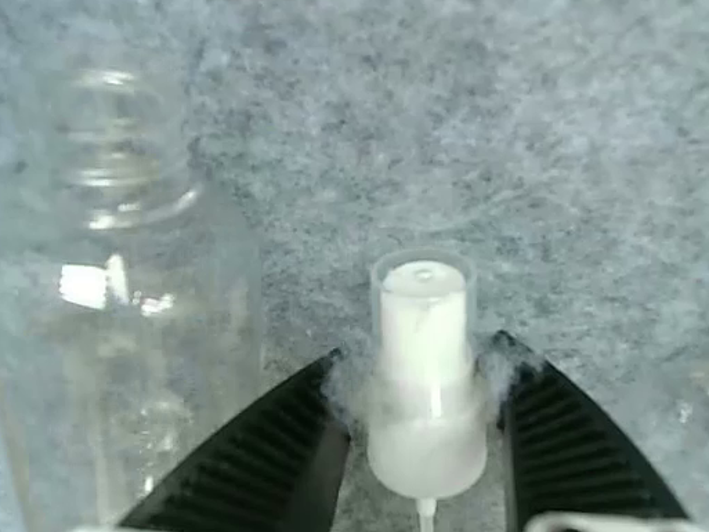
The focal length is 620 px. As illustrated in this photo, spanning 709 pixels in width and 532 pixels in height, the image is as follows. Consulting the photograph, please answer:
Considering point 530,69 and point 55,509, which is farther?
point 55,509

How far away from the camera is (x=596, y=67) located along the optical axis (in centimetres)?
9.6

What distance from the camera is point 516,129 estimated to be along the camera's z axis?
0.102 meters

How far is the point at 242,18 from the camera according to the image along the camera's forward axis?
97 mm

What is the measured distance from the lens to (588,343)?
123mm

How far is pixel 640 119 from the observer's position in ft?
0.326

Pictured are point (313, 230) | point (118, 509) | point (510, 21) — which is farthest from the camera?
point (118, 509)

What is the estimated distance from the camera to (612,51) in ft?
0.310

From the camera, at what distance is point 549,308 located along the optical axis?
120mm

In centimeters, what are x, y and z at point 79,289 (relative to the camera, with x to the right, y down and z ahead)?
(-5.4, 0.5, 12.7)

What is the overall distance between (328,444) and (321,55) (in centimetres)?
6.6

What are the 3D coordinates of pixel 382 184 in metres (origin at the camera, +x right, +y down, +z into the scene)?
(0.005, -0.014, 0.109)

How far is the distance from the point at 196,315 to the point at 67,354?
3.2 cm

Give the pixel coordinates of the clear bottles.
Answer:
(115,311)

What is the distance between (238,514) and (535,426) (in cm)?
4.8

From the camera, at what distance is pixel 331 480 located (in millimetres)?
114

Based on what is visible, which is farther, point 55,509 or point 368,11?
point 55,509

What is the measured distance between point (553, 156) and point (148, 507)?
0.271ft
